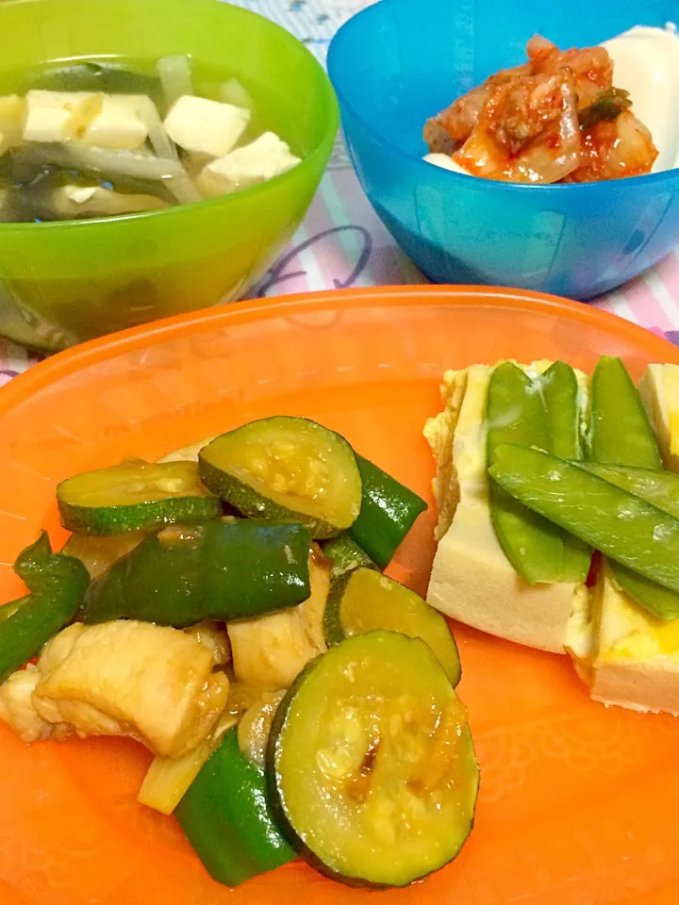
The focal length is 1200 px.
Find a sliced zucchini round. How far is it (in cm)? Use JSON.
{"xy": [374, 763], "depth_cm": 21.7}
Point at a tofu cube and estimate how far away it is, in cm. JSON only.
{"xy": [247, 166], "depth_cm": 30.2}
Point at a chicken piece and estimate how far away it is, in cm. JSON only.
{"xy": [282, 637], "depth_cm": 23.1}
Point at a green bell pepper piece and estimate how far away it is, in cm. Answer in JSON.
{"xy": [206, 575], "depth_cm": 22.9}
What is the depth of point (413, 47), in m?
0.354
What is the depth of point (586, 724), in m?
0.245
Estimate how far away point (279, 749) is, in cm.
21.3
